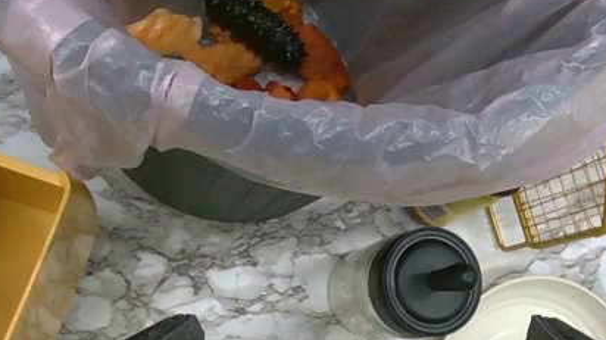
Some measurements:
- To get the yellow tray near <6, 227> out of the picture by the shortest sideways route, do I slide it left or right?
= left
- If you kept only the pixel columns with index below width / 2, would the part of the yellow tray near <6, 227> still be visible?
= yes
